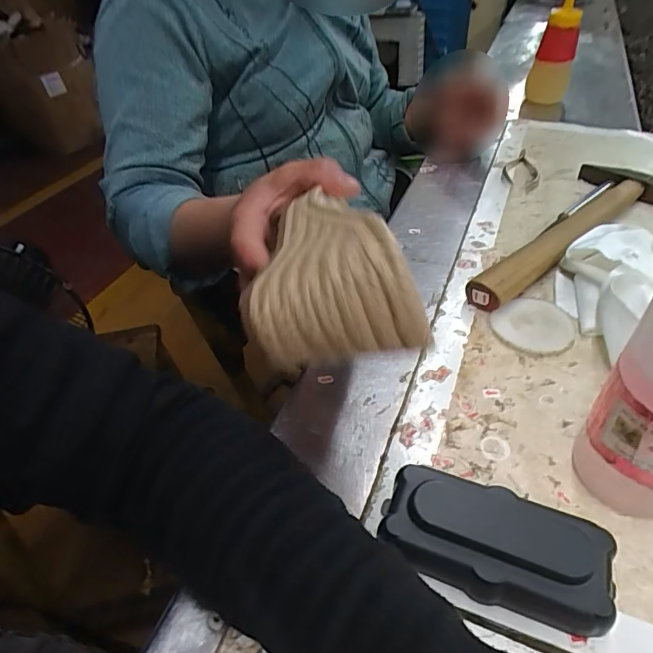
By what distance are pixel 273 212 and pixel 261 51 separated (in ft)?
1.13

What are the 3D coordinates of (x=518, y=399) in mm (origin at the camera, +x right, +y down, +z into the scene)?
(125, 47, 311)

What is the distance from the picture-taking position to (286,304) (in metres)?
0.17

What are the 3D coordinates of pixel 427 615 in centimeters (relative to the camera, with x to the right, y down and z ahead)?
(3.3, 9.5, 15.7)

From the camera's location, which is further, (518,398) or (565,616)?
(518,398)

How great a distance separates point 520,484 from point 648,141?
0.55 m

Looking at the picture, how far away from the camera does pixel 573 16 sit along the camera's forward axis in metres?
0.67

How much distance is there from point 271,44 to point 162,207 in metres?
0.26

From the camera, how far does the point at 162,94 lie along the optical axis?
1.648ft

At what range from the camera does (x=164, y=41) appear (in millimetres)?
492

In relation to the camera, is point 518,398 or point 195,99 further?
point 195,99

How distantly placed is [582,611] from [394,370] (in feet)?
0.61

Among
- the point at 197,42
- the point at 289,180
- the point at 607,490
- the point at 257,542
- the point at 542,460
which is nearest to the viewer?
the point at 257,542

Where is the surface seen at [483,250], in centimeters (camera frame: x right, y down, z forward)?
(14.0, -6.8, 42.7)

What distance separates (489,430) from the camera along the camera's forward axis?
29.6 cm

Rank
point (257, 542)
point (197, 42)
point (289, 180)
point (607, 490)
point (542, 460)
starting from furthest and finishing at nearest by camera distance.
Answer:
point (197, 42) > point (289, 180) > point (542, 460) > point (607, 490) > point (257, 542)

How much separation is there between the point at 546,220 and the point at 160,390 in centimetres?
38.3

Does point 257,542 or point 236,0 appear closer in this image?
point 257,542

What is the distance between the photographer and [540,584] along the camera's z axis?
21.5 cm

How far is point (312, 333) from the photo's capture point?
0.568 feet

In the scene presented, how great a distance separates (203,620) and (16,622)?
276 millimetres

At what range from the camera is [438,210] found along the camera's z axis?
530 millimetres

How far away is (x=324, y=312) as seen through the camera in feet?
0.55
